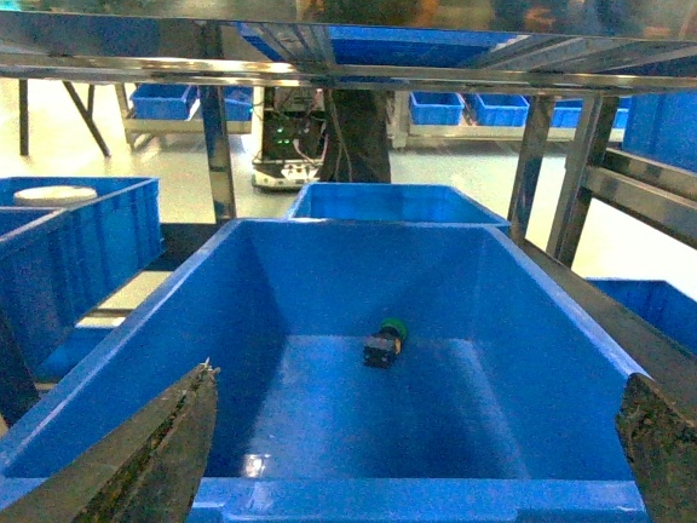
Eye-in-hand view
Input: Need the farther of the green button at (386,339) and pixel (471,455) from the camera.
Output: the green button at (386,339)
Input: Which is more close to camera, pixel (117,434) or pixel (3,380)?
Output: pixel (117,434)
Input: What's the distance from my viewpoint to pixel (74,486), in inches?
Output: 2.7 in
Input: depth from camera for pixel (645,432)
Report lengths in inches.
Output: 3.4 in
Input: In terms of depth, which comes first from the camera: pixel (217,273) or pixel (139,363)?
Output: pixel (139,363)
